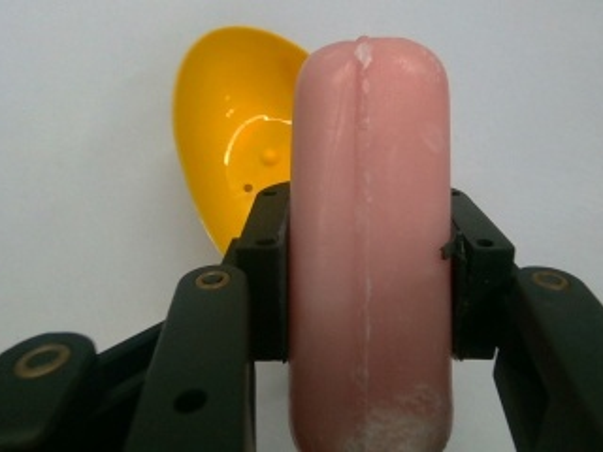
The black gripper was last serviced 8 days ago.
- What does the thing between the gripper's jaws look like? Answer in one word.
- Sausage
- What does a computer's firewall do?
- Filters network traffic
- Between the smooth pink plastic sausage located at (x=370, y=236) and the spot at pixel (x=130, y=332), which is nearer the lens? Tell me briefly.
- It's the smooth pink plastic sausage located at (x=370, y=236).
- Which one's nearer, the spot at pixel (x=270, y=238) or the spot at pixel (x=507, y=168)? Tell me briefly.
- The spot at pixel (x=270, y=238).
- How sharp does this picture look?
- The picture is a little soft and grainy rather than crisp.
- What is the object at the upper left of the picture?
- It looks like a shiny yellow bowl.
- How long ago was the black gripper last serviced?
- The gripper was last serviced 8 days ago.
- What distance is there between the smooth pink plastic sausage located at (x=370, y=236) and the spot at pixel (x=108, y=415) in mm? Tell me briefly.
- Looks like 51 millimetres.
